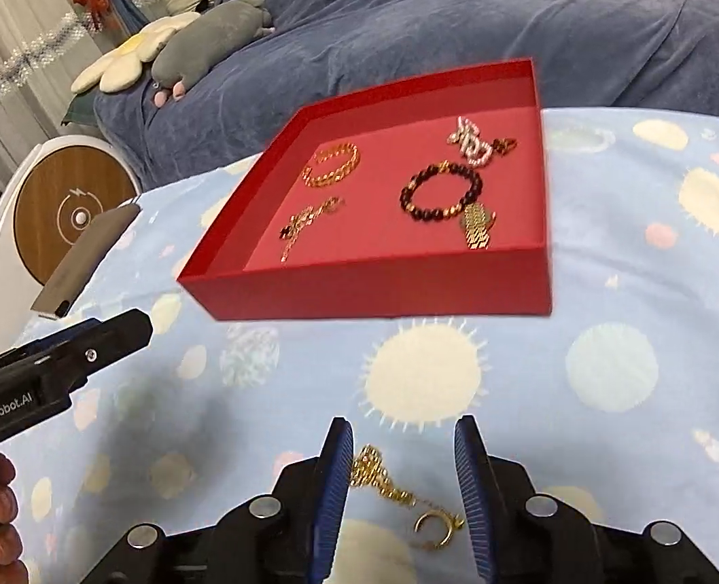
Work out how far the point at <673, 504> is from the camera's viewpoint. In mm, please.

117 millimeters

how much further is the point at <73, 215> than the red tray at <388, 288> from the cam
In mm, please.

800 millimeters

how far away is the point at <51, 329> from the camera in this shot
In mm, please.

455 millimeters

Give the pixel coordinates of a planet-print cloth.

<707, 393>

